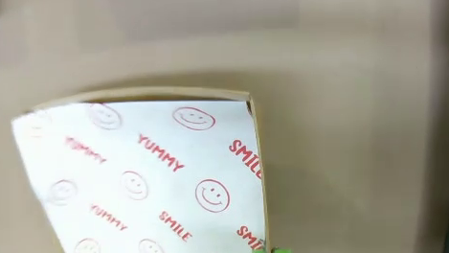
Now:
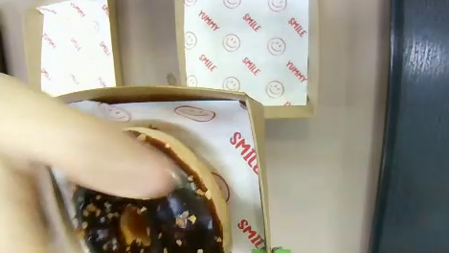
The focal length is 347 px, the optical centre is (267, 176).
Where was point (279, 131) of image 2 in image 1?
[236, 4]
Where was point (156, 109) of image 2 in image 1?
moved
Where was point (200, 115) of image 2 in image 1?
moved
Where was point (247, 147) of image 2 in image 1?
moved
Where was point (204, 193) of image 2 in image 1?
moved
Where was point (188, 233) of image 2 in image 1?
moved
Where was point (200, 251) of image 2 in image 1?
moved
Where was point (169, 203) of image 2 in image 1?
moved
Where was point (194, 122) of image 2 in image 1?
moved
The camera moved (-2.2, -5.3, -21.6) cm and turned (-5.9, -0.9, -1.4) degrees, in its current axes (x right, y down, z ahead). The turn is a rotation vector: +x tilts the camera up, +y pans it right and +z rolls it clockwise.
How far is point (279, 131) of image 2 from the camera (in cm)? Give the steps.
Same point in image 1: (236, 4)
Lens distortion: too large to triangulate
Estimated depth ~ 36.3 cm
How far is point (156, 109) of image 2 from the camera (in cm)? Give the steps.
Same point in image 1: it moved, so can't triangulate
Estimated depth ~ 13.2 cm
